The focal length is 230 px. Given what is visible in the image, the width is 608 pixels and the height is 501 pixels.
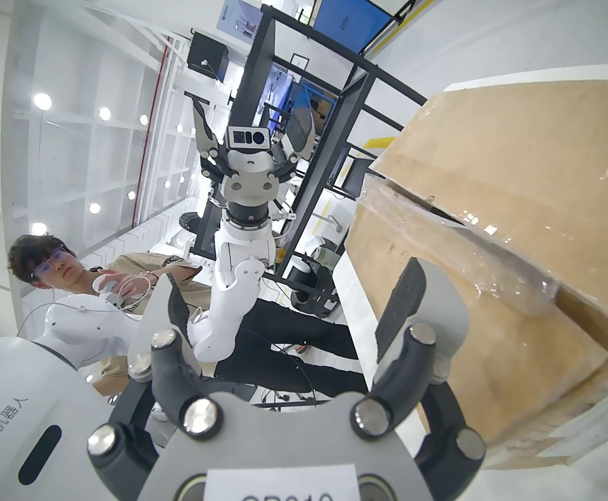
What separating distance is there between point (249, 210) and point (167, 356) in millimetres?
257

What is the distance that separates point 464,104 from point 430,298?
24.2cm

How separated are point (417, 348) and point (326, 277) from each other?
1416 millimetres

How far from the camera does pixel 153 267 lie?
92.4 cm

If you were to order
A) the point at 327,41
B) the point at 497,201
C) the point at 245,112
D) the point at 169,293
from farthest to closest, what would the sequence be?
the point at 245,112 > the point at 327,41 > the point at 497,201 > the point at 169,293

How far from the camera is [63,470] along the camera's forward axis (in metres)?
0.246

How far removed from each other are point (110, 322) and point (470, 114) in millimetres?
637

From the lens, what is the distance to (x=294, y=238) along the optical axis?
866mm

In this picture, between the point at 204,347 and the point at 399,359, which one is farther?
the point at 204,347

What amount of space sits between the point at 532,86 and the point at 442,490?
24.6 cm

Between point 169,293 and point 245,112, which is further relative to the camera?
point 245,112

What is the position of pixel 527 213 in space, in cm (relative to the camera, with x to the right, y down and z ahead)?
(13.5, -2.1, 12.5)

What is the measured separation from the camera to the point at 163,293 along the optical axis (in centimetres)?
9.8

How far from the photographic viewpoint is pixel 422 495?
0.043m

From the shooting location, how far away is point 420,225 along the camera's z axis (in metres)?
0.218

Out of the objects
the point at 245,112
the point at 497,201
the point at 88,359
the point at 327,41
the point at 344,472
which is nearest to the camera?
the point at 344,472

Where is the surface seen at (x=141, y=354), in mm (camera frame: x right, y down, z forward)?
(-53, 36, 77)

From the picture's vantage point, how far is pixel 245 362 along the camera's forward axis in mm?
883

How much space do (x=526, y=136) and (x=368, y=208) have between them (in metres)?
0.183

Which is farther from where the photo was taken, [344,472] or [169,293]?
[169,293]

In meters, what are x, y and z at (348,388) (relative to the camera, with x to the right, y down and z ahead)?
(0.232, 0.626, 1.016)

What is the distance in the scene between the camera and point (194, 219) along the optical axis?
1.708m

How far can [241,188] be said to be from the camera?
0.284m
